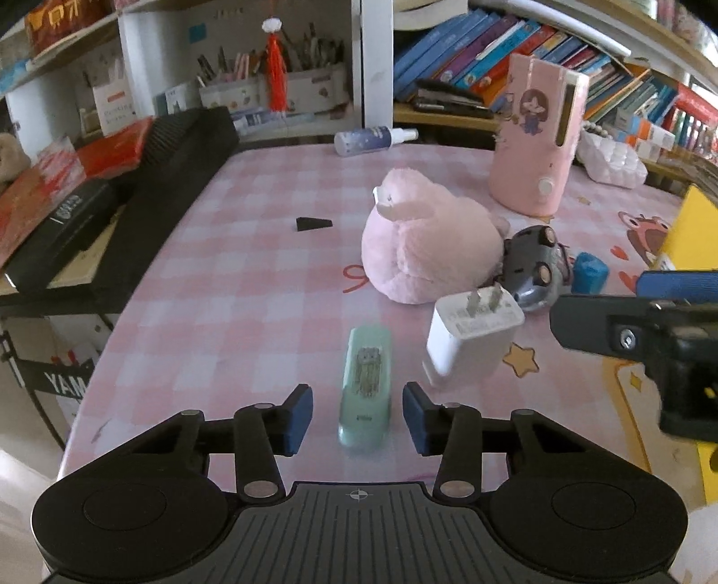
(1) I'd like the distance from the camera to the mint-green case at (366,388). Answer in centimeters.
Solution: 16.5 centimeters.
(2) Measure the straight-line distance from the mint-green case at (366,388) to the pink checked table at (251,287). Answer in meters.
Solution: 0.127 meters.
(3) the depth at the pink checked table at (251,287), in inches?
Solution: 9.5 inches.
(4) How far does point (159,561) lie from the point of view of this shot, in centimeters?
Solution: 3.6 centimeters.
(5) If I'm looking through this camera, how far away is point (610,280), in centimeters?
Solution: 24.8 centimeters.
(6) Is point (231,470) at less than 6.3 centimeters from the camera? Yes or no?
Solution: No.
